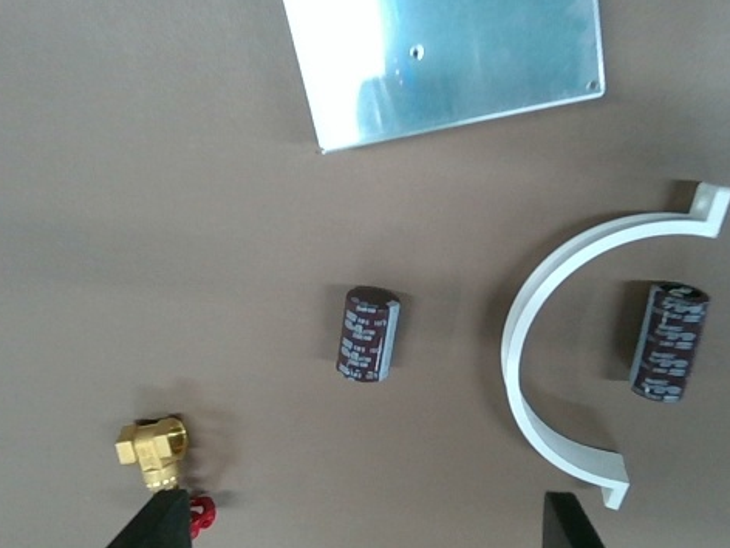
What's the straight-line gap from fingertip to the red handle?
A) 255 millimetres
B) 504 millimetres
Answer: A
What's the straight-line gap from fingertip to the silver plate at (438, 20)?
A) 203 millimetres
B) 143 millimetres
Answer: A
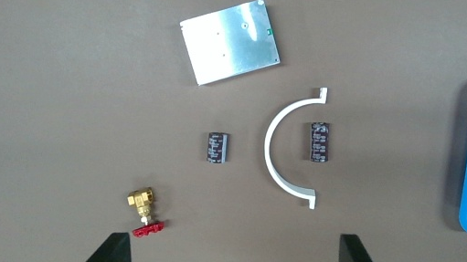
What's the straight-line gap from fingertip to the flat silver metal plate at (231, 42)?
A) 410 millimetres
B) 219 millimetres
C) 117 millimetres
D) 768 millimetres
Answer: A
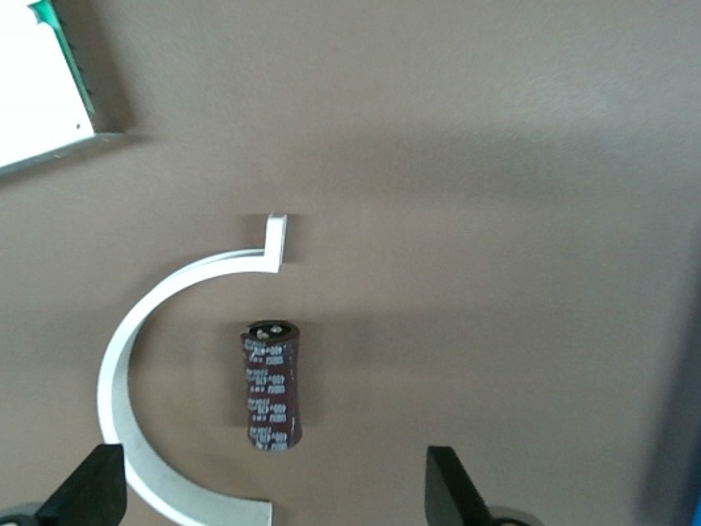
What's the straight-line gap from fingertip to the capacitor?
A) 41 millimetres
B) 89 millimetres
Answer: B
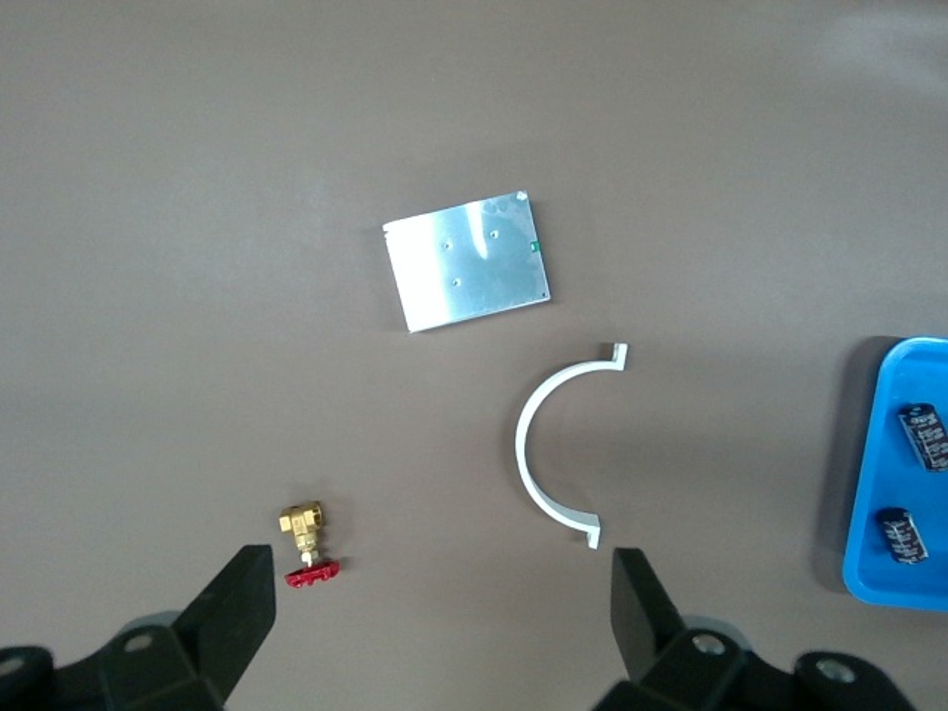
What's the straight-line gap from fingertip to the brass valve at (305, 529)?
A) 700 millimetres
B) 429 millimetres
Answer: B
